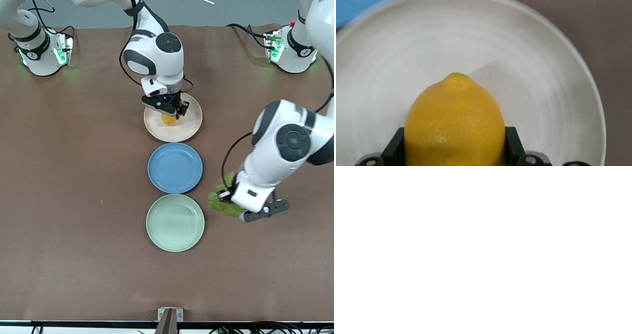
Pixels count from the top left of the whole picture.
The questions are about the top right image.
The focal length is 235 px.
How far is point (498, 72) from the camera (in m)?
0.185
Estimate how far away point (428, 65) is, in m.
0.188
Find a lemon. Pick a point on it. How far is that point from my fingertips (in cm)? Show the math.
Where the fingertips would meet: at (457, 136), depth ≈ 16.4 cm
Lemon: at (454, 134), depth ≈ 12.1 cm
Forward = object depth − fingertip depth = 12.1 − 16.4 = -4.3 cm
Right of the fingertips ≈ 0.2 cm
Down from the fingertips ≈ -1.7 cm
Distance = √(forward² + right² + down²) = √((-4.3)² + 0.2² + (-1.7)²) = 4.6 cm
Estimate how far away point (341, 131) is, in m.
0.181
